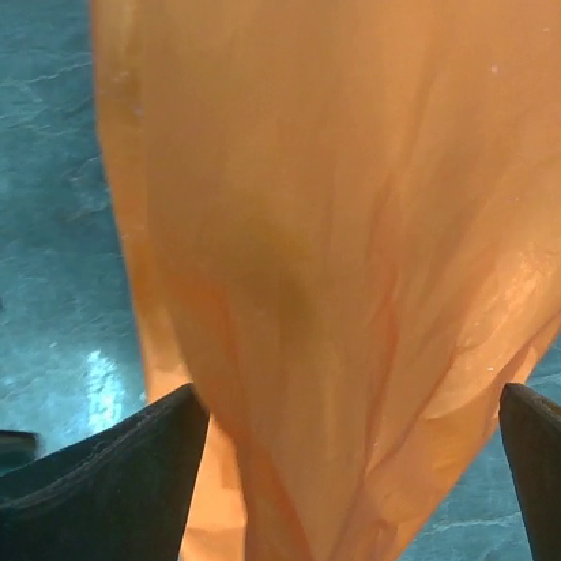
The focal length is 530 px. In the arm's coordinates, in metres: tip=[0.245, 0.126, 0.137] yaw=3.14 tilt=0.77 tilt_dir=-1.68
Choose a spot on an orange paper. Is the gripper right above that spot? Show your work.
Orange paper: at (376, 191)
Going straight down, the gripper lands at: (334, 348)
Gap right in the picture: about 0.022 m
Gap up in the picture: about 0.072 m
Picture right, in the arm's axes = (cos(yaw), sin(yaw)) = (cos(3.14), sin(3.14)) = (-1.000, 0.002)
Picture up, in the arm's axes = (-sin(yaw), cos(yaw)) = (-0.002, -1.000)
Move = gap right * picture right + gap up * picture up = 0.022 * (-1.000, 0.002) + 0.072 * (-0.002, -1.000) = (-0.022, -0.072) m
Target = tip + move = (0.245, 0.126) + (-0.022, -0.072) = (0.223, 0.054) m
Distance to move = sqrt((-0.022)^2 + (-0.072)^2) = 0.075 m
Lined up (within 0.02 m)? 0.075 >= 0.02, so no
